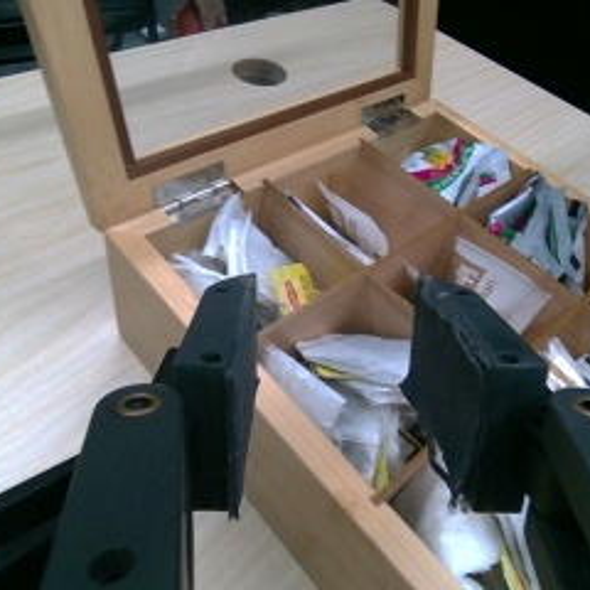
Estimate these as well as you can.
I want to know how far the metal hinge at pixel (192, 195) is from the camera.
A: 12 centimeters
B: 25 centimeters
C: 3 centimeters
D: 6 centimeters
B

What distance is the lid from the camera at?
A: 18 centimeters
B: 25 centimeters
B

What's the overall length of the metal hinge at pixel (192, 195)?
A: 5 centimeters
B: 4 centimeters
B

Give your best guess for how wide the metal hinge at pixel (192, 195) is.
2 centimeters

